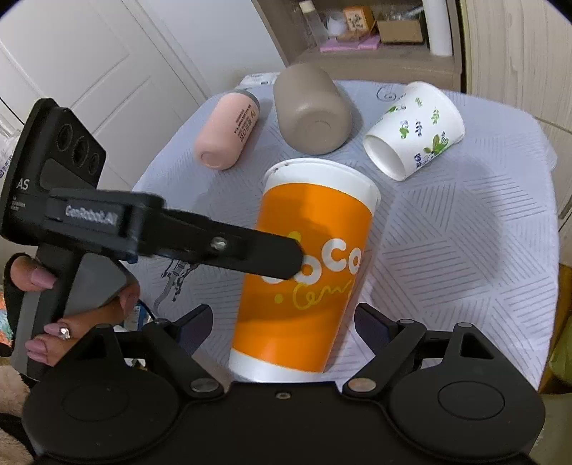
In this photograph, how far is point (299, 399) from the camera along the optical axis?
53mm

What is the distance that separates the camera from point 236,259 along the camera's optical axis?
108 mm

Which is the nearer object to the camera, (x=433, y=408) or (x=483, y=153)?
(x=433, y=408)

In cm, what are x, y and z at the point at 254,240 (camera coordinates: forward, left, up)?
(11.1, 1.2, 0.3)

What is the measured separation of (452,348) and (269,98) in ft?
1.437

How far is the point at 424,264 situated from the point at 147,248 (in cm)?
18.2

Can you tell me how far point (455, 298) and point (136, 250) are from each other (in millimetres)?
193

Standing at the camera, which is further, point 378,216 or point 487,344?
point 378,216

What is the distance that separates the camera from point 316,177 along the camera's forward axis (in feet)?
0.492

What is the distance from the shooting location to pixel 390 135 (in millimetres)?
187

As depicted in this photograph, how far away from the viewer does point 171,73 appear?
1147 millimetres

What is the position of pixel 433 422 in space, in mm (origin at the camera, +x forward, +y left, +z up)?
(39, -31, -36)

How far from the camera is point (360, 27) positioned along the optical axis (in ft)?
1.832

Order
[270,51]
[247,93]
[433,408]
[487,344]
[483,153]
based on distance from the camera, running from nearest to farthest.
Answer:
1. [433,408]
2. [487,344]
3. [483,153]
4. [247,93]
5. [270,51]

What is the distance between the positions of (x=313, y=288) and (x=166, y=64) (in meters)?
1.550

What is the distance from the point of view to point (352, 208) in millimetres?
152

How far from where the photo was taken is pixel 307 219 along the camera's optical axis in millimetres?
148

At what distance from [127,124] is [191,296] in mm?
1273

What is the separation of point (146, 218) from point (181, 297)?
0.196 m

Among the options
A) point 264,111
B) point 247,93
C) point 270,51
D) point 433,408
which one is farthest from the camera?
point 270,51

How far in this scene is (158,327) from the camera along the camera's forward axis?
0.085 m

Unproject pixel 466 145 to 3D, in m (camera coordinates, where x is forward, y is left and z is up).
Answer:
(0.210, -0.189, 0.106)

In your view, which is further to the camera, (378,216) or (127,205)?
(378,216)
